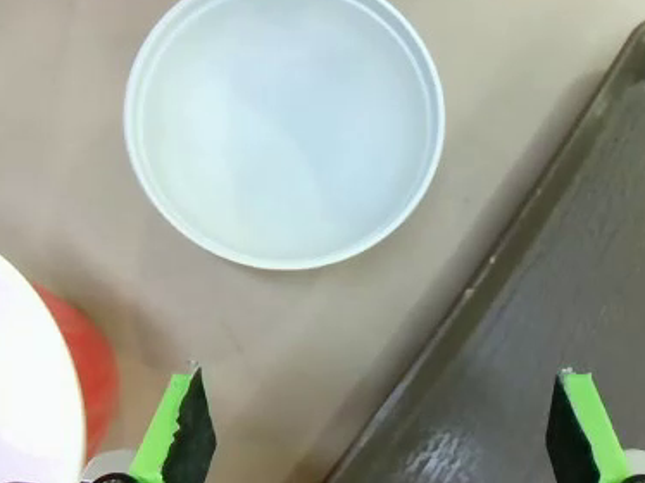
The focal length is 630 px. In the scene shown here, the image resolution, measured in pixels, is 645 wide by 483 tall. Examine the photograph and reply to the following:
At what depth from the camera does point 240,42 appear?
9.77 inches

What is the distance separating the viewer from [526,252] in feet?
0.848

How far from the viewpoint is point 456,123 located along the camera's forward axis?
0.876 ft

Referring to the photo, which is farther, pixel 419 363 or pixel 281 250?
pixel 281 250

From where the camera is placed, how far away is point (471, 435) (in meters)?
0.248

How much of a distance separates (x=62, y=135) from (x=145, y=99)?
6.0cm

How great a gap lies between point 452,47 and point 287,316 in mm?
141

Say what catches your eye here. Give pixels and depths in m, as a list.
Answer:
- greyish bowl (283, 118): 0.260 m

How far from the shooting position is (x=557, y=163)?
9.54 inches

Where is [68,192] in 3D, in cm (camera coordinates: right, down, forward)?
(-10.9, -2.0, 25.4)

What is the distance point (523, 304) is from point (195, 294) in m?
0.137

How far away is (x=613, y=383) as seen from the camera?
0.254 meters

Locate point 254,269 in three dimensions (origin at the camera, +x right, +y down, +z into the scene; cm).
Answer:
(-2.8, 1.2, 25.5)

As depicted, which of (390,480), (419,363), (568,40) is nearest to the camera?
(419,363)

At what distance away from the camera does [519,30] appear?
274mm

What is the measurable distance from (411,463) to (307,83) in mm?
164

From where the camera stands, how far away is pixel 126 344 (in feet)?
0.815

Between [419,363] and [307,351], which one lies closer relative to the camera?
[419,363]
